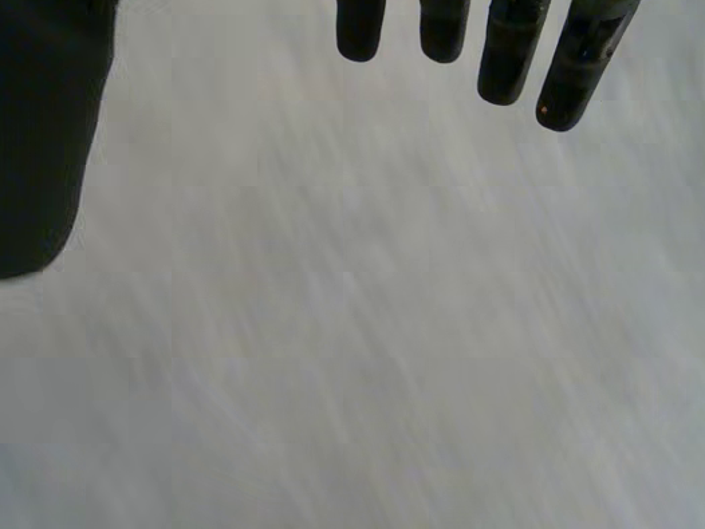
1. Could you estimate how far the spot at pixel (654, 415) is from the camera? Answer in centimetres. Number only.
78.3
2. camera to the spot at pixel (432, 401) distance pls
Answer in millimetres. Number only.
679
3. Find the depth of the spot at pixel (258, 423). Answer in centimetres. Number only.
61.6
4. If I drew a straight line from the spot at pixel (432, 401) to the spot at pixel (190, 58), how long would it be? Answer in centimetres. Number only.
49.9
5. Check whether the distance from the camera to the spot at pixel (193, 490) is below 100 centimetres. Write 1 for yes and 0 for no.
1
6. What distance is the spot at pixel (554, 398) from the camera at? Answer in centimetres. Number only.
73.1
